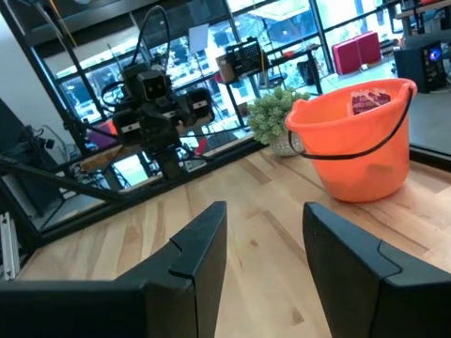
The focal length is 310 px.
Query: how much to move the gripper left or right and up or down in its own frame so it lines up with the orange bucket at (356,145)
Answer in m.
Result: Right 0.118 m, down 0.044 m
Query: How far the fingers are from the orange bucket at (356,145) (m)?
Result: About 0.272 m
